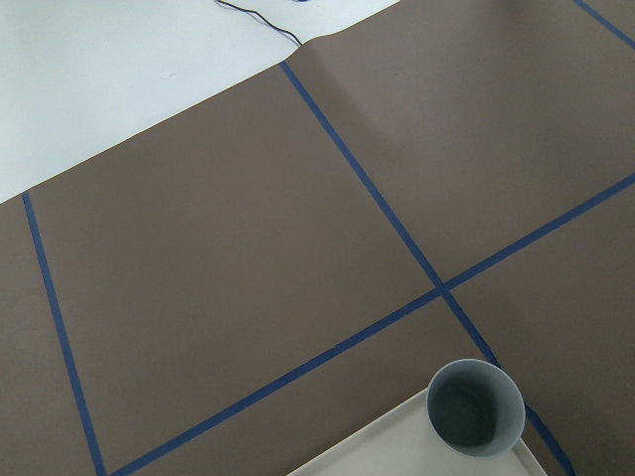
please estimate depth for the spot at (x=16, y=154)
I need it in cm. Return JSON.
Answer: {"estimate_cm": 79.7}
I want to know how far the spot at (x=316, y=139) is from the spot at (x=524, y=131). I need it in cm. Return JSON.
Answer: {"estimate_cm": 25.6}
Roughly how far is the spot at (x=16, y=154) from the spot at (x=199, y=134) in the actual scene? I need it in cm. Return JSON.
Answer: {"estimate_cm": 39.7}
